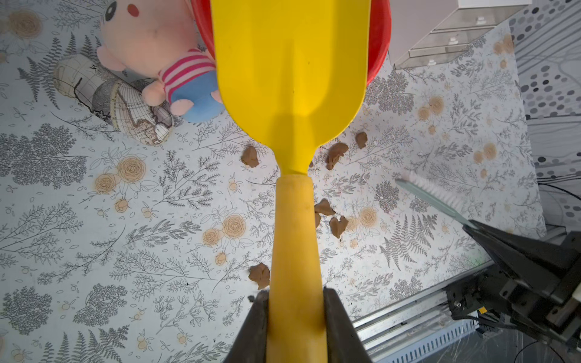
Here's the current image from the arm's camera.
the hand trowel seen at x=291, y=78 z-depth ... 0.113 meters
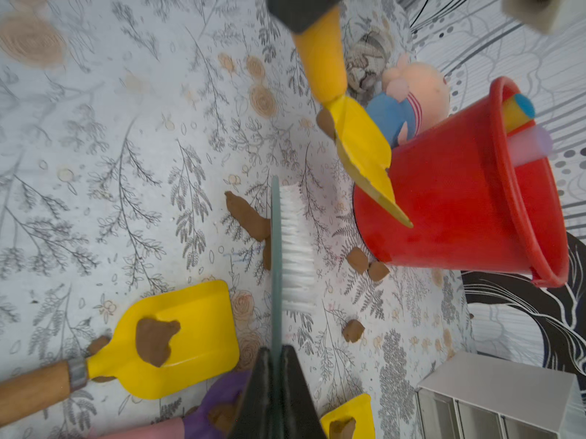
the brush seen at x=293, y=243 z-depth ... 0.119 meters
